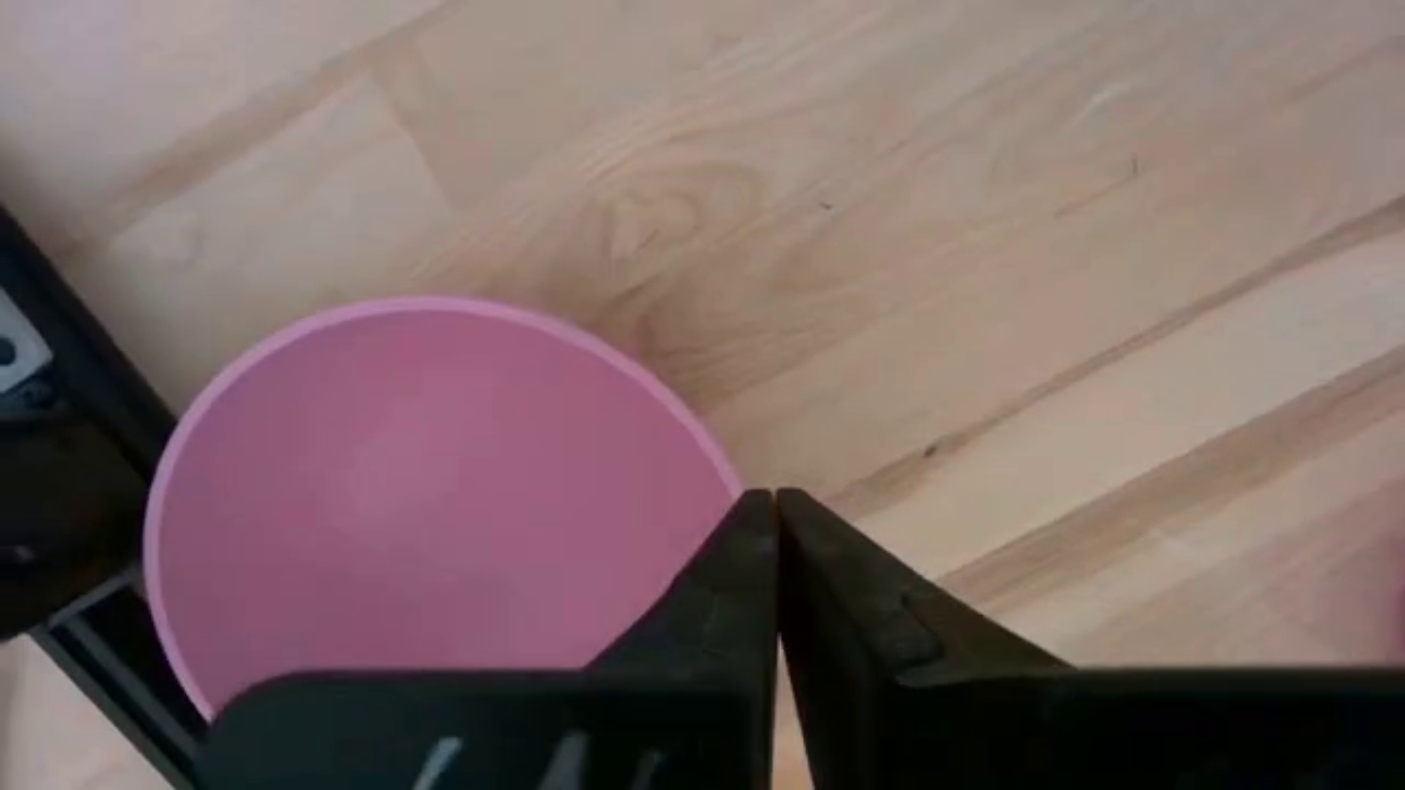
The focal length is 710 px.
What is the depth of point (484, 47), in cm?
20.2
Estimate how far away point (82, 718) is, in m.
0.256
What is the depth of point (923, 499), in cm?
24.3
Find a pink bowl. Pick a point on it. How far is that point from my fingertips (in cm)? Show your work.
Where the fingertips would meet: at (774, 526), depth ~ 11.0 cm
Pink bowl: at (446, 490), depth ~ 23.4 cm
Forward = object depth - fingertip depth = 23.4 - 11.0 = 12.4 cm
Right of the fingertips ~ -9.6 cm
Down from the fingertips ~ 1.0 cm
Total distance = sqrt(forward**2 + right**2 + down**2) = sqrt(12.4**2 + (-9.6)**2 + 1.0**2) = 15.7 cm
